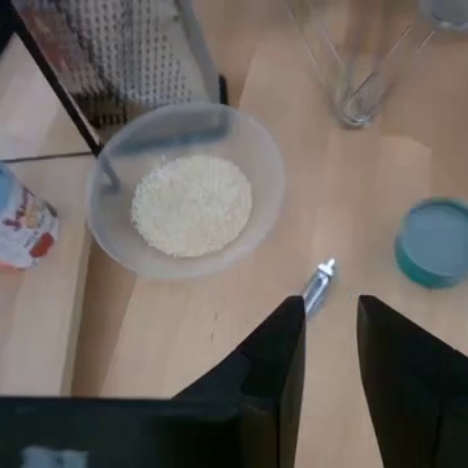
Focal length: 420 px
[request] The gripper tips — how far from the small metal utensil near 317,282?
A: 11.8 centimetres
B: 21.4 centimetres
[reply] B
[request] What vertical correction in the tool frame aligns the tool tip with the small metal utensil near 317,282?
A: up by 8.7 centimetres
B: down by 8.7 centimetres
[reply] B
